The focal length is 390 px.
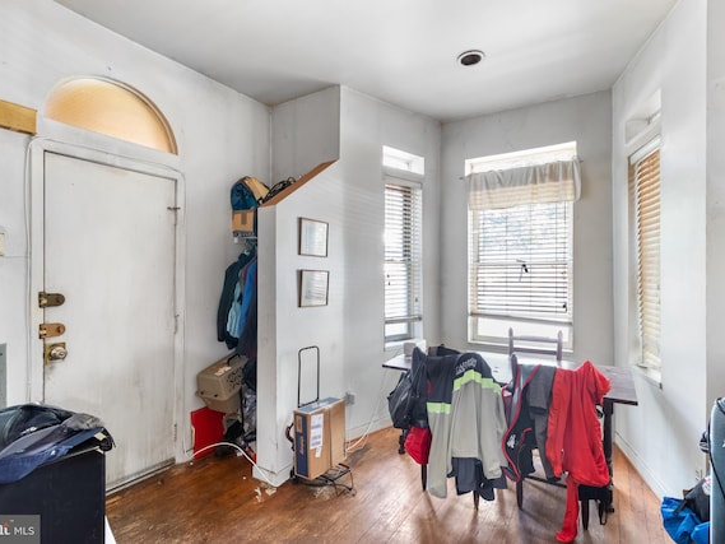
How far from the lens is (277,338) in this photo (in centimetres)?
262

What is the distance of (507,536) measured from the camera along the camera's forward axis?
2.05 metres

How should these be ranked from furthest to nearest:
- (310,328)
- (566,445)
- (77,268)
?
(310,328)
(77,268)
(566,445)

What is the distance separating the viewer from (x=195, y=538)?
2032mm

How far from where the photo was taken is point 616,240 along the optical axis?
320 centimetres

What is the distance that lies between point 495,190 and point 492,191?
25 mm

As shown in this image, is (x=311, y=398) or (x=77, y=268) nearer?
(x=77, y=268)

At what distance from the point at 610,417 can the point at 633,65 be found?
243cm

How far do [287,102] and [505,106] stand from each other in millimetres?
2001

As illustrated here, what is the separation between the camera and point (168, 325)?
2.79 m

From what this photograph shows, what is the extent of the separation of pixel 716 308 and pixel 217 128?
3403 millimetres

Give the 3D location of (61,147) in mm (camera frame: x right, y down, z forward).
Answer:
(-1721, -715, 2206)

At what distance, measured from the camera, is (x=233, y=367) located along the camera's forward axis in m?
2.99

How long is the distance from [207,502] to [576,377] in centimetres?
224

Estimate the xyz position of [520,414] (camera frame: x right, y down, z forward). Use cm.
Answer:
(83, 75, 204)

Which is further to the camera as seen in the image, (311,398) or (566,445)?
(311,398)

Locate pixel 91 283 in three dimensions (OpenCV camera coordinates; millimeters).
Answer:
(-1672, 70, 2377)

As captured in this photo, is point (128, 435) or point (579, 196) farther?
point (579, 196)

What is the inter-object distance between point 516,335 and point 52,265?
3.59 metres

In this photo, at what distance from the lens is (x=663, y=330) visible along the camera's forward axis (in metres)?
2.36

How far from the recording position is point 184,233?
9.44 feet

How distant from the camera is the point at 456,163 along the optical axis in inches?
156

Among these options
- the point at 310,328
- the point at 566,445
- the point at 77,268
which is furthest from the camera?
the point at 310,328
